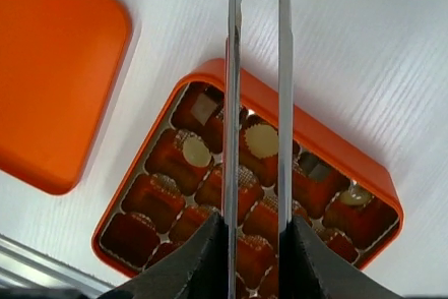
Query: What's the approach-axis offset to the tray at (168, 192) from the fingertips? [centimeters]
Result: 11.2cm.
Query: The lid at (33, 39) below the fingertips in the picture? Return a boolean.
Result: False.
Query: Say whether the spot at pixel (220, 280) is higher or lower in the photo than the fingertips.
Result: Lower.
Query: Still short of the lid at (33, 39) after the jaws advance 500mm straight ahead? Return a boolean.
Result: False
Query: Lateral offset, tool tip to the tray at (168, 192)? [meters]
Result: Left 0.075m.
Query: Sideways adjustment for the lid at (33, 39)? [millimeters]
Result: Left 178mm.
